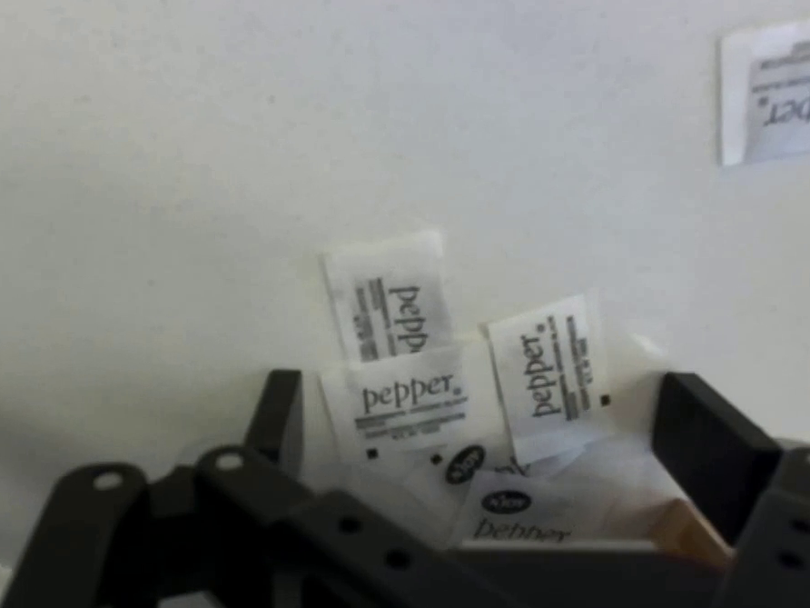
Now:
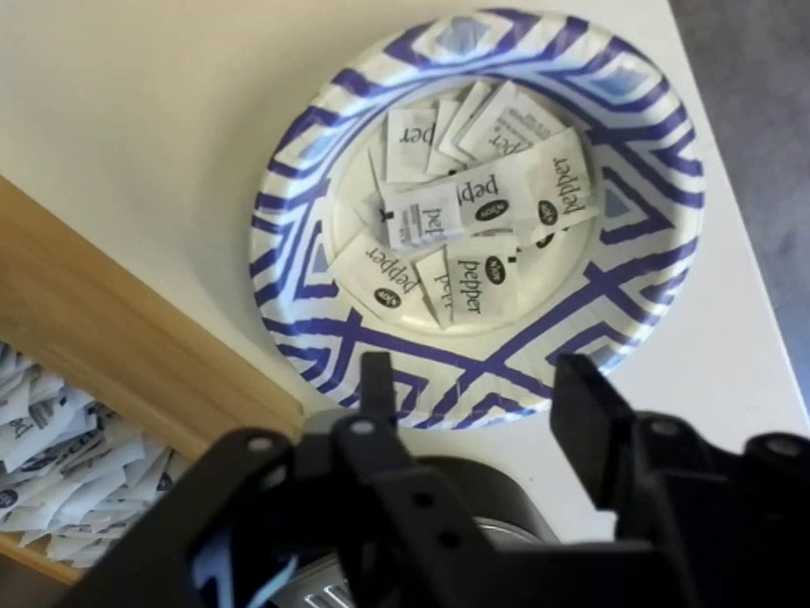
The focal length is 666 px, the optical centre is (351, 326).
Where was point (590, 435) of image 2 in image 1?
on the gripper
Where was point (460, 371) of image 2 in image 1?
out of view
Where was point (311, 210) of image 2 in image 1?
out of view
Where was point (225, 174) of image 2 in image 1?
out of view
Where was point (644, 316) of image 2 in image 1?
out of view
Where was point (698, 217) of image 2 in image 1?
out of view
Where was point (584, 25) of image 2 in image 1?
out of view
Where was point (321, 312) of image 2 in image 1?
out of view
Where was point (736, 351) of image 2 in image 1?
out of view
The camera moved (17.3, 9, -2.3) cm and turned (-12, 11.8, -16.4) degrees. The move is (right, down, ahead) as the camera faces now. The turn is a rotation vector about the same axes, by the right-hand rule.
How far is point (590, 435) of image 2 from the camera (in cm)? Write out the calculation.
Match in image 1: it moves with the camera, so can't triangulate
Estimated depth ≈ 14.3 cm
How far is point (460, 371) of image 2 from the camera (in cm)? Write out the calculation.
Match in image 1: out of view, so can't triangulate
Estimated depth ≈ 26.3 cm
